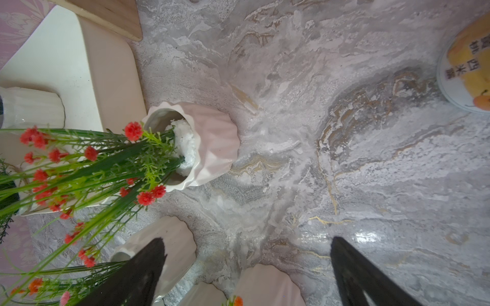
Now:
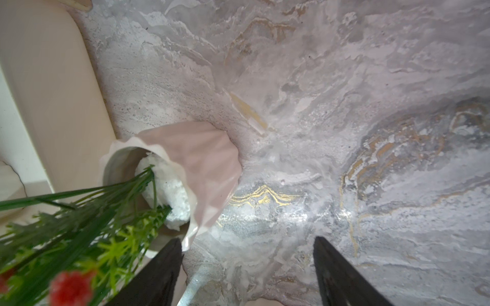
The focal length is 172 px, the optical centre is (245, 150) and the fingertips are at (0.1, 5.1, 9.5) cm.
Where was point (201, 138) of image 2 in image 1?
[209, 110]
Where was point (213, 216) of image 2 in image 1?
[213, 162]
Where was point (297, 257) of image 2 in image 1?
[287, 219]
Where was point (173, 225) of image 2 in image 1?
[185, 172]
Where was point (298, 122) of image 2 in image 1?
[280, 101]
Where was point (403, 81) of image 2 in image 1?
[352, 62]
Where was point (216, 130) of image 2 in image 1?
[221, 112]
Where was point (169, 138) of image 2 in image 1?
[185, 105]
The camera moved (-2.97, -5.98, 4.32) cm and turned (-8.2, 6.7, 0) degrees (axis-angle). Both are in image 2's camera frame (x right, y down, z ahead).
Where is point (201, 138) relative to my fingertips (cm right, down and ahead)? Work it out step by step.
In image 1: (209, 110)
Lens distortion: small
With the camera's turn undone = (209, 110) rotated by (8.2, -6.7, 0) degrees = (185, 81)
Shift in y = 81 - 138 = -57 px
Pixels from centre = 81 - 150 = -69 px
Depth = (focal length · move down - pixels from centre · move ahead) / shift = (172 · (-5.98) - (-69) · 4.32) / (-57) = (-1028.56 - (-298.08)) / (-57) = -730.48 / (-57) = 12.8 cm
Right of the camera = (x - centre x) · depth / focal length = (201 - 245) · 12.8 / 172 = -3.3 cm
Down from the camera = (y - centre y) · depth / focal length = (138 - 150) · 12.8 / 172 = -0.9 cm
Offset = (right, down, depth) - fingertips = (-3.3, -0.9, 12.8) - (0.1, 5.1, 9.5) = (-3.4, -6.0, 3.3) cm
Would closing now pinch that exact spot? no
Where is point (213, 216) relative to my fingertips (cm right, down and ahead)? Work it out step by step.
In image 1: (213, 162)
Lens distortion: small
With the camera's turn undone = (213, 162) rotated by (8.2, -6.7, 0) degrees = (192, 137)
Shift in y = 137 - 216 = -79 px
Pixels from centre = 137 - 150 = -13 px
Depth = (focal length · move down - pixels from centre · move ahead) / shift = (172 · (-5.98) - (-13) · 4.32) / (-79) = (-1028.56 - (-56.16)) / (-79) = -972.4 / (-79) = 12.3 cm
Right of the camera ≈ -2.3 cm
Down from the camera ≈ 4.4 cm
Offset = (right, down, depth) - fingertips = (-2.3, 4.4, 12.3) - (0.1, 5.1, 9.5) = (-2.4, -0.7, 2.8) cm
Would closing now pinch that exact spot? no
